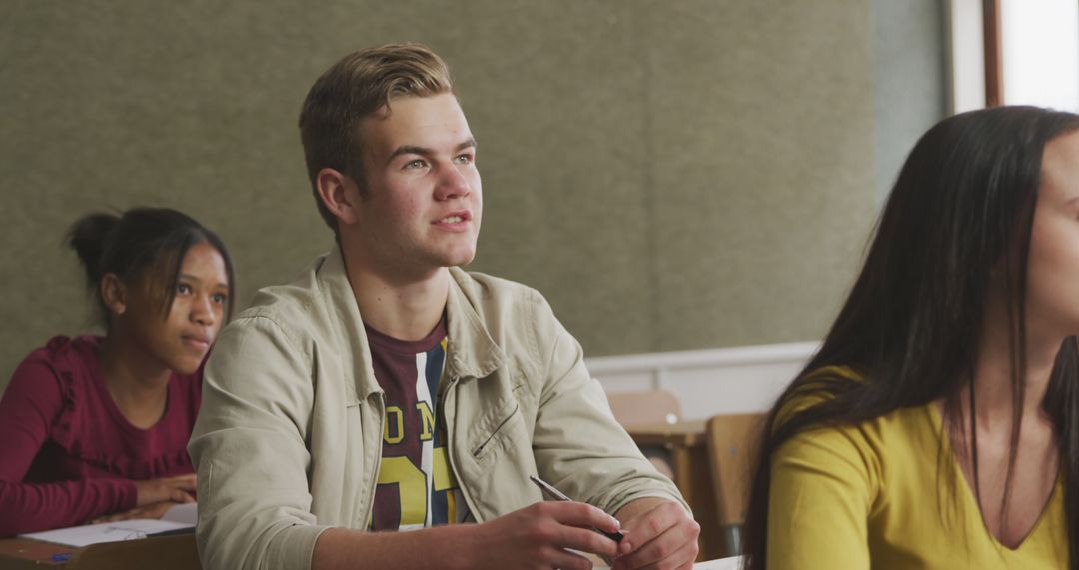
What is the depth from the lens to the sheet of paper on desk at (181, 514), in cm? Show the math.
Opposite edges: (160, 517), (197, 517)
Real size across the line of sight ~ 4.2 cm
Apparent size = 197 - 160 = 37 px
Focal length ~ 2660 px
Depth = focal length * real size / apparent size = 2660 * 4.2 / 37 = 301.9 cm
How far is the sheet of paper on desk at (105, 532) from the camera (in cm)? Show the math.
Opposite edges: (38, 541), (186, 524)
Real size across the line of sight ~ 16.6 cm
Apparent size = sqrt((186 - 38)**2 + (541 - 524)**2) = 149 px
Depth = focal length * real size / apparent size = 2660 * 16.6 / 149 = 296.3 cm
